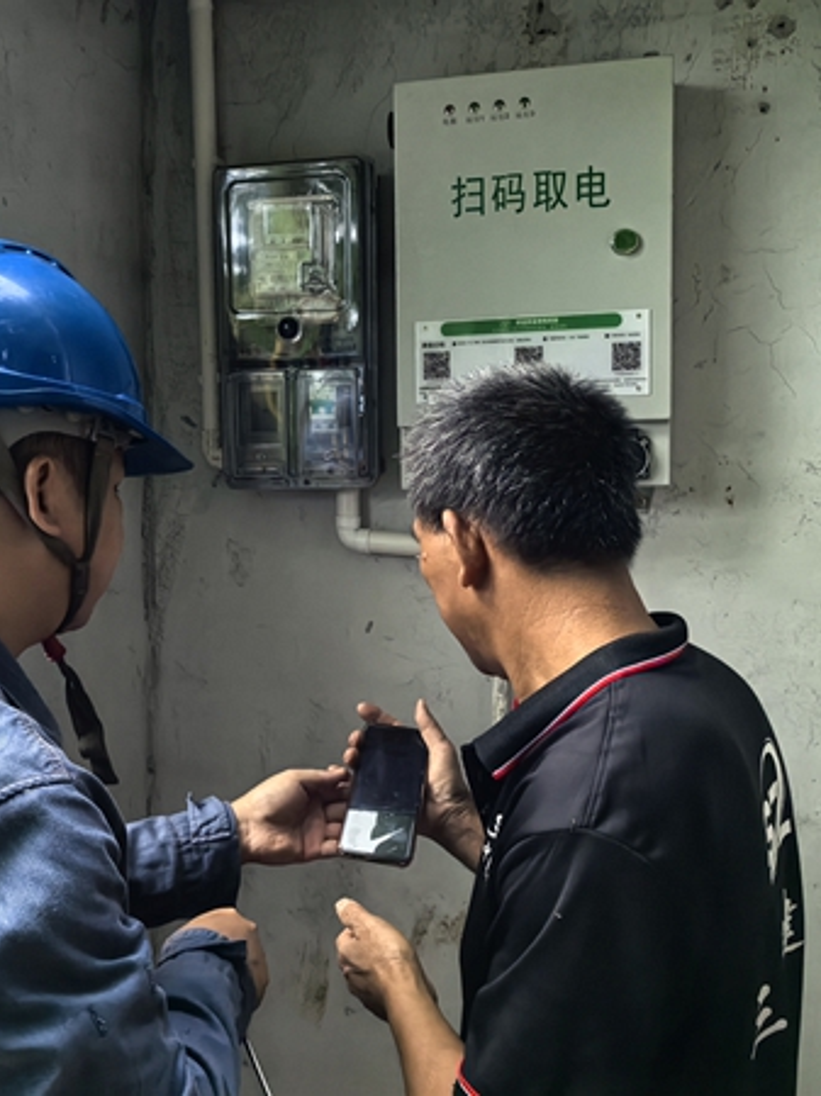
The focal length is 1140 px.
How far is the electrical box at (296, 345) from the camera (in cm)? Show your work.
Edge pixels: (295, 161), (300, 491)
Actual size ≈ 42.9 cm
Apparent size = √((300 - 295)² + (491 - 161)²) = 330 px
Depth = focal length · actual size / apparent size = 1140 · 42.9 / 330 = 148.2 cm
